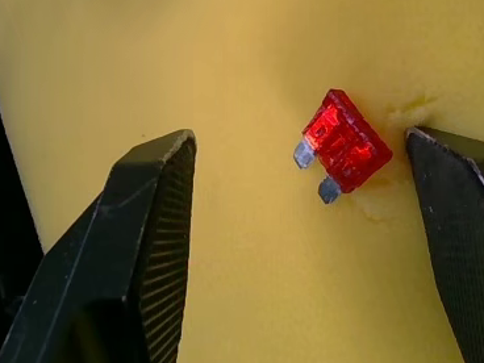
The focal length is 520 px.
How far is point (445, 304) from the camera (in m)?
0.09
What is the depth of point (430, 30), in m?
0.10
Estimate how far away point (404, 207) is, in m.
0.10
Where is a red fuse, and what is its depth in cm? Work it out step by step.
Location: (345, 141)
Edge pixels: (311, 118), (363, 183)
Apparent size = √((363 - 311)² + (183 - 118)²) = 83 px
Real size ≈ 1.7 cm
Depth = focal length × real size / apparent size = 520 × 1.7 / 83 = 10.7 cm
